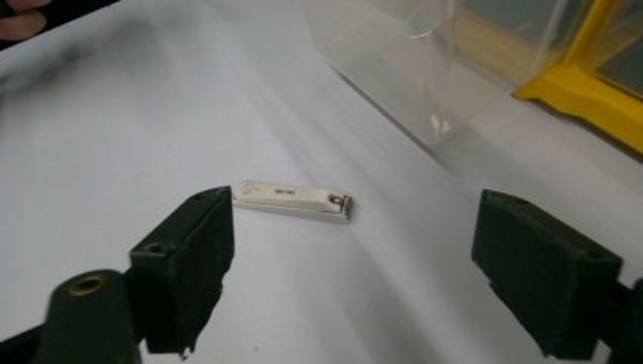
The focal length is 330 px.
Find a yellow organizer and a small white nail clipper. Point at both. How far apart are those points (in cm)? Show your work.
Yellow organizer: pixel (583, 97), depth ≈ 16.3 cm
Small white nail clipper: pixel (293, 200), depth ≈ 17.3 cm
Offset across the image ≈ 15.4 cm
Depth offset = 17.3 − 16.3 = 1.0 cm
Distance = √(offset across the image² + depth offset²) = √(15.4² + 1.0²) = 15.4 cm
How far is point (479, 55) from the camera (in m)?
0.13
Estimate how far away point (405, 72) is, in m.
0.14
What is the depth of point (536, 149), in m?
0.18
